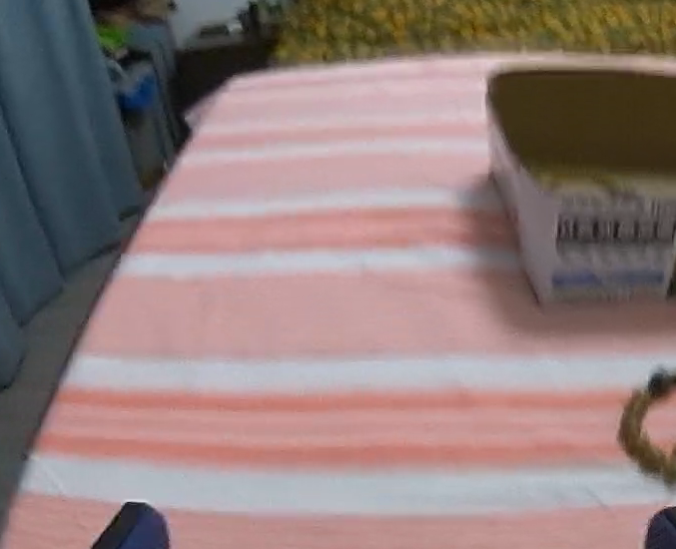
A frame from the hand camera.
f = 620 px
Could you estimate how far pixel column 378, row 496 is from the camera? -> The camera is separated from pixel column 378, row 496 by 0.267 m.
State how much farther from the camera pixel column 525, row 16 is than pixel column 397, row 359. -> With pixel column 397, row 359 set to zero depth, pixel column 525, row 16 sits at 1.677 m.
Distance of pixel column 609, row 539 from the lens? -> Judging by eye, pixel column 609, row 539 is 0.231 m from the camera.
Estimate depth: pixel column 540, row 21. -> From the viewpoint of this photo, pixel column 540, row 21 is 1.991 m away.
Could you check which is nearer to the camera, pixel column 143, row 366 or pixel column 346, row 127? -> Looking at pixel column 143, row 366 and pixel column 346, row 127, the camera sits closer to pixel column 143, row 366.
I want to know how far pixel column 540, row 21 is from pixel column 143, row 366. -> Pixel column 143, row 366 lies at a distance from pixel column 540, row 21 of about 2.070 m.
